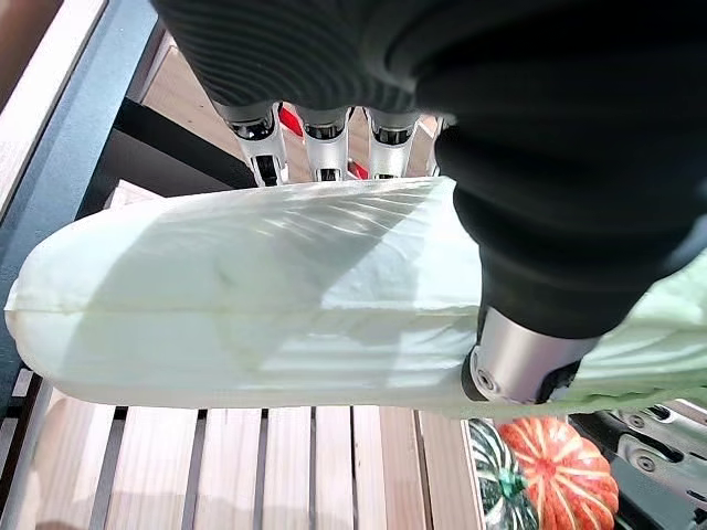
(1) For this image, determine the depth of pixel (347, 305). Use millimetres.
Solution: about 122 mm
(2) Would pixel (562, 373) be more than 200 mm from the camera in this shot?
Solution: no
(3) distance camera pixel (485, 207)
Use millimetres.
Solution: about 62 mm
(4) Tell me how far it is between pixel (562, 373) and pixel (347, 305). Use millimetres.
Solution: about 67 mm
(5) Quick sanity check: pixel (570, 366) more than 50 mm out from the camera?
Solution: yes
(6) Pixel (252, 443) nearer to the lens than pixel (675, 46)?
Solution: no
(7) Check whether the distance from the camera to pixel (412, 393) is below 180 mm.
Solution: yes
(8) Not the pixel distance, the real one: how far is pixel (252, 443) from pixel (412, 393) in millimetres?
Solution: about 364 mm
